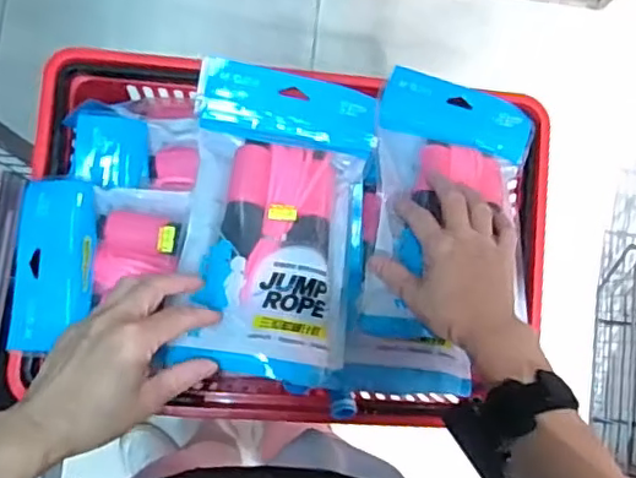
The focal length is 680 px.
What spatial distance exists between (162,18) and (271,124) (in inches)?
40.42

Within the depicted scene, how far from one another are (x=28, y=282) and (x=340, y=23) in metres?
1.04

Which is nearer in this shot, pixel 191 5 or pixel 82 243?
pixel 82 243

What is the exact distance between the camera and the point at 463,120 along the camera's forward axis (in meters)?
0.65

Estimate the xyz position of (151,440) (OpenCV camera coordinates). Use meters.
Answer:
(-0.324, 0.395, 1.336)

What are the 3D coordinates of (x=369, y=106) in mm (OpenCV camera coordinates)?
(45, -114, 590)

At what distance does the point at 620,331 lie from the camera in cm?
143.8

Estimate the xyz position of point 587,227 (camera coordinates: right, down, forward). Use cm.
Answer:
(60.3, -2.5, 149.9)

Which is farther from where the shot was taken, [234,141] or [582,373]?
[582,373]

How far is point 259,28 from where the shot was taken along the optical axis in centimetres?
148.6

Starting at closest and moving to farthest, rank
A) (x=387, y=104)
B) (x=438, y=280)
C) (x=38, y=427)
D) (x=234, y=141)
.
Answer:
(x=38, y=427) < (x=438, y=280) < (x=234, y=141) < (x=387, y=104)

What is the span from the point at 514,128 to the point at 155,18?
42.15 inches

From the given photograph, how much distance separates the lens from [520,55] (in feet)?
4.91

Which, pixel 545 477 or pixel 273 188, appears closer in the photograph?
pixel 545 477

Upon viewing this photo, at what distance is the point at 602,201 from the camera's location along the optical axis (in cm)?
147.6

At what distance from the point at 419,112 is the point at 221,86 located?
186 mm

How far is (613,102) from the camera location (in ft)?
4.80

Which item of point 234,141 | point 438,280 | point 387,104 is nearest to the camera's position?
point 438,280

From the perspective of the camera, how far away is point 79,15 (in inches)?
57.82

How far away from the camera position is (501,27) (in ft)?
4.88

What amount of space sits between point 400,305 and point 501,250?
94 mm

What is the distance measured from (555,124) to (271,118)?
1081 millimetres

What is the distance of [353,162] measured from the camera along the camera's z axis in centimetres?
58.7
